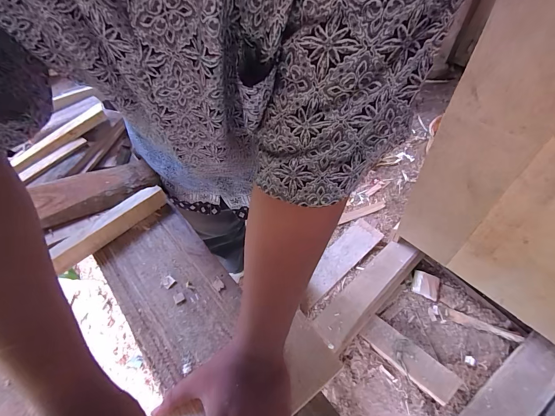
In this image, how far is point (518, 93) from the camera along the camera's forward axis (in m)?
0.597

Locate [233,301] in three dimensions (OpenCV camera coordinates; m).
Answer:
(-0.065, 0.139, 0.449)

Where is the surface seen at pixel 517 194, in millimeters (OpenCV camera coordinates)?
(565, -31, 714)

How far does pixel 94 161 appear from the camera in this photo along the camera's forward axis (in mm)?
593

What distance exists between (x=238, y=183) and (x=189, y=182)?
8.9 cm

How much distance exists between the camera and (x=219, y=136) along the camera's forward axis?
0.894 feet

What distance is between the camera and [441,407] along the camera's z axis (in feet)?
3.081

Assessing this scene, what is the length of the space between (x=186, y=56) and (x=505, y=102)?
0.669 meters

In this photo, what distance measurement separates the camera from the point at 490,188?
768mm

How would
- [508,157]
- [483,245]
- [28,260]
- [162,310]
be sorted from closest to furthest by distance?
[28,260]
[162,310]
[508,157]
[483,245]

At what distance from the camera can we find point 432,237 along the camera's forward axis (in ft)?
3.346

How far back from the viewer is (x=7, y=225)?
0.805ft

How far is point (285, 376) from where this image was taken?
35.6 cm

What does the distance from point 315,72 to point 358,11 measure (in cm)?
3.9

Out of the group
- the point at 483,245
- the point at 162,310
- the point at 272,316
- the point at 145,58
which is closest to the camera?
the point at 145,58

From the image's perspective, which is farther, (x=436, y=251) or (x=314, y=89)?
(x=436, y=251)

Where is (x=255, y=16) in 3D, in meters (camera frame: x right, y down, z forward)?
(-0.014, -0.123, 0.194)

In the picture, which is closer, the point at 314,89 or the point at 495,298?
the point at 314,89

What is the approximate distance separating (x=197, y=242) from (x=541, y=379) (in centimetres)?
117.5

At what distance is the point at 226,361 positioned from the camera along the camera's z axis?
348mm

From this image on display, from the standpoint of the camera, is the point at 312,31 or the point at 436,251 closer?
the point at 312,31

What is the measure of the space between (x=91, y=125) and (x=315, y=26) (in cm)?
57.4

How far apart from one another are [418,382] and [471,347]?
0.876ft
